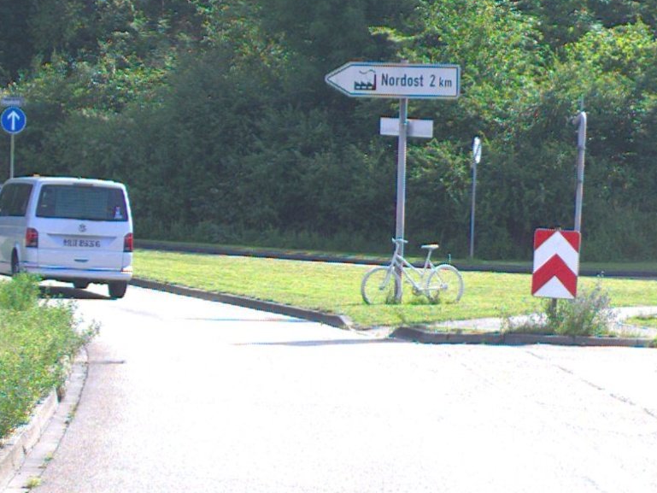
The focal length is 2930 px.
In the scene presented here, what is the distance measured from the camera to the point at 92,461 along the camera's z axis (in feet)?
60.4

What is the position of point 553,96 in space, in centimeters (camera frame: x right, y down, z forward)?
(584, -387, 7618)

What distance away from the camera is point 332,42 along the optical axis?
78553 millimetres

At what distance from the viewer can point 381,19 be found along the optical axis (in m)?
77.1

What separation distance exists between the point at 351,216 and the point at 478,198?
3.75m

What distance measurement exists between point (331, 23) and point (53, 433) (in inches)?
2402

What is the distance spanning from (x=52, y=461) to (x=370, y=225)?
187ft

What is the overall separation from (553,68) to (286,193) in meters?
7.92

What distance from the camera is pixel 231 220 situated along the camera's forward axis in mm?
76996

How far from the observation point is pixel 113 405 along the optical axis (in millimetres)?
23382

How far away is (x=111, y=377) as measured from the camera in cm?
2699

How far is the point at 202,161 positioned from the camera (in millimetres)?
77261

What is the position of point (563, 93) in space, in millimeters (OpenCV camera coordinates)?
(5859, -3785, 72951)

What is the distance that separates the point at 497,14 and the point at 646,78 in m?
4.23

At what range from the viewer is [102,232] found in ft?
156

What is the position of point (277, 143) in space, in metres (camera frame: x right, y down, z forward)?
(-1.34, -2.71, 77.39)

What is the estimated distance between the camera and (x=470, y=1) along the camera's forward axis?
7517cm
